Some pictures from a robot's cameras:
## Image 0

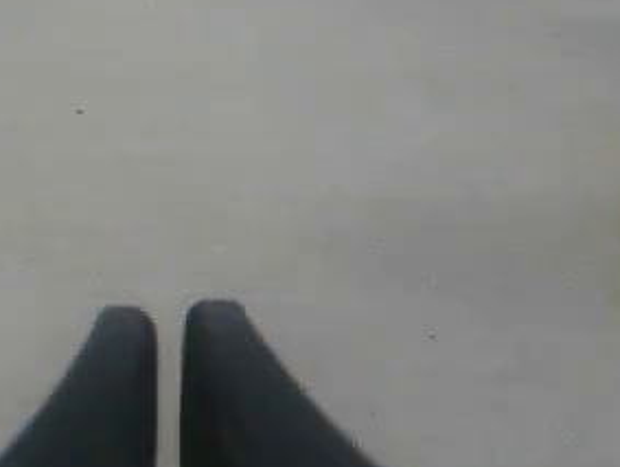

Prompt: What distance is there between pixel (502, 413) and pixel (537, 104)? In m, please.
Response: 0.205 meters

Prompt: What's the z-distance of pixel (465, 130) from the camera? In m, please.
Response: 0.500 meters

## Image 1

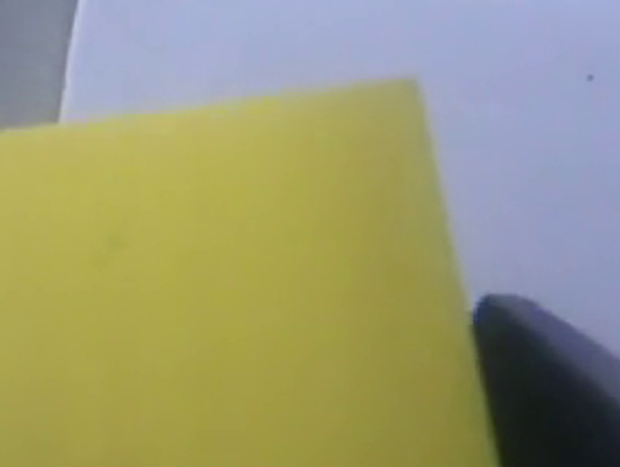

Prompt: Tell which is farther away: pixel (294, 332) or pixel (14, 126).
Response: pixel (14, 126)

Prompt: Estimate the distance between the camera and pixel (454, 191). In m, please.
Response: 0.169 meters

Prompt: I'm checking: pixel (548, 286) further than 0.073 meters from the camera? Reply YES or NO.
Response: YES

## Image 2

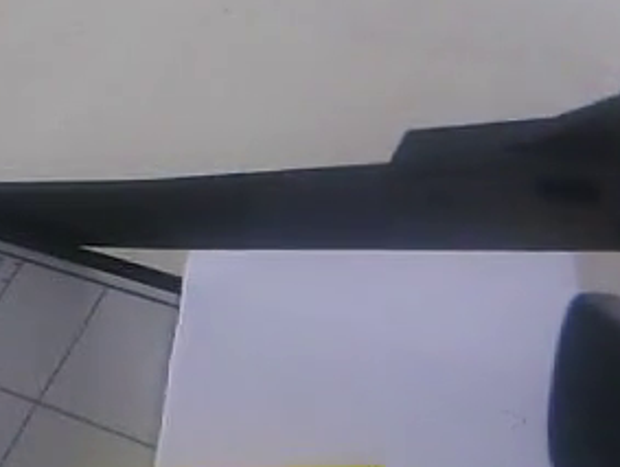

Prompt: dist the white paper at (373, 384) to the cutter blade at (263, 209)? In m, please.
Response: 0.054 meters

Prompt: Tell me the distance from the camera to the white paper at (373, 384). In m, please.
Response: 0.283 meters

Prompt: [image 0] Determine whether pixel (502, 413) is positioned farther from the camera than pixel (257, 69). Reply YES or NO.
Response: NO

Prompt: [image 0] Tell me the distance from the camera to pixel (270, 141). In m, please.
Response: 0.474 meters

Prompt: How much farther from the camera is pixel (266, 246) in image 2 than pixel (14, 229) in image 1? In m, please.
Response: 0.167 meters

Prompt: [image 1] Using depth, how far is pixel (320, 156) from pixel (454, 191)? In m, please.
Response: 0.061 meters

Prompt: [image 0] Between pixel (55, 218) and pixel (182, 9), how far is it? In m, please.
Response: 0.193 meters

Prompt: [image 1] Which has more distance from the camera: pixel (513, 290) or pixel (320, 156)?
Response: pixel (513, 290)

